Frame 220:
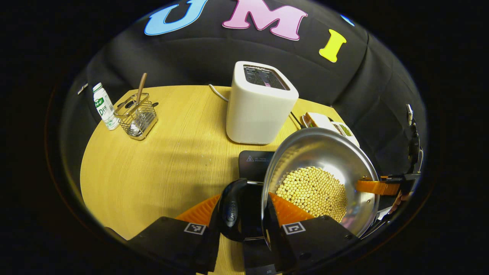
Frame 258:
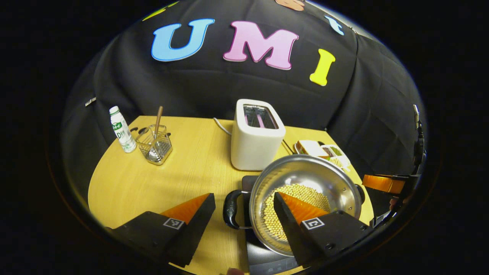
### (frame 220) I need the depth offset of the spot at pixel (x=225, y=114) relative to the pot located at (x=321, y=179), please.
About 0.174 m

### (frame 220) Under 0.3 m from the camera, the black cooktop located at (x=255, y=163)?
Yes

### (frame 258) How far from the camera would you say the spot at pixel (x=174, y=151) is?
About 0.385 m

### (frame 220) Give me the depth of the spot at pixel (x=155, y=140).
About 0.261 m

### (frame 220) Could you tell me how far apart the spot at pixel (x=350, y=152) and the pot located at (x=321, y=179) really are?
About 0.100 m

